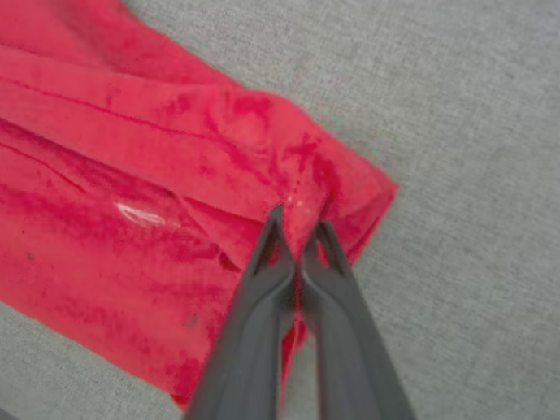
What's the range from the camera to point (106, 253)?
Answer:
6.4 inches
What's the 3D distance point (83, 359) to point (497, 355)?
Answer:
6.7 inches
Checking: how far is point (414, 319) from my camera right now?
Answer:
6.1 inches
Estimate depth: point (56, 321).
Answer:
6.7 inches
Please determine how far apart point (126, 296) and point (524, 126) are.
Answer:
6.8 inches
How much more depth does point (83, 359) have than point (524, 126)?
Answer:
0.9 inches
